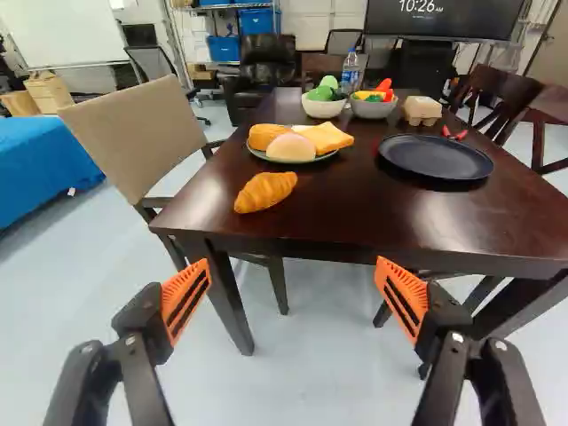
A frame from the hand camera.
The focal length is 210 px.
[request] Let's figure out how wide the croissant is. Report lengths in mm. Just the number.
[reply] 65
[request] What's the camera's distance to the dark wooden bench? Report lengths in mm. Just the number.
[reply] 378
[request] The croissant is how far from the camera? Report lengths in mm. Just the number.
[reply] 362
